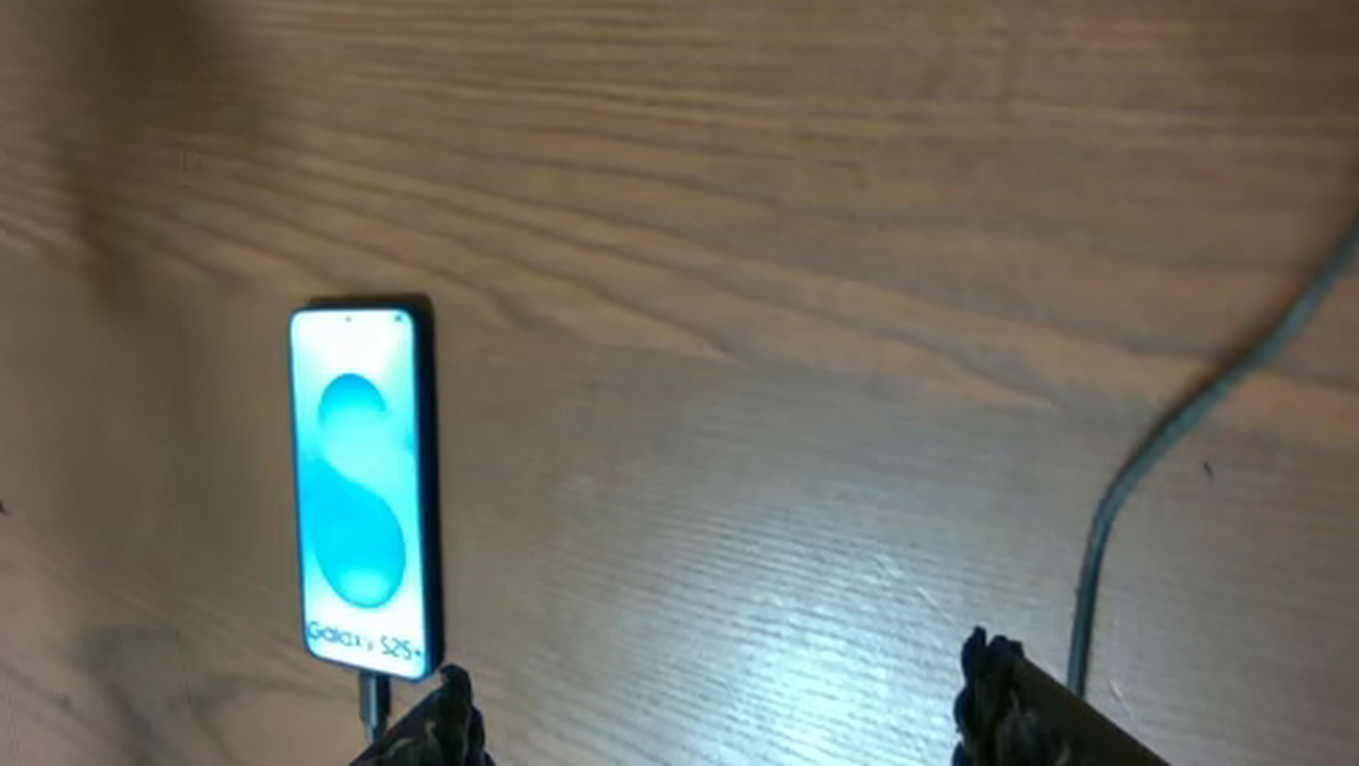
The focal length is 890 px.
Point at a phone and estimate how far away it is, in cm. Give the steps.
Position in the image: (360, 339)
Endpoints: (360, 302), (371, 670)
Apparent size = sqrt((371 - 360)^2 + (670 - 302)^2) = 368 px
True size: about 15.6 cm
Distance from the camera = focal length * true size / apparent size = 890 * 15.6 / 368 = 37.7 cm
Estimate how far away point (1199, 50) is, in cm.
24.0
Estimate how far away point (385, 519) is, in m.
0.37
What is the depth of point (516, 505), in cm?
35.0
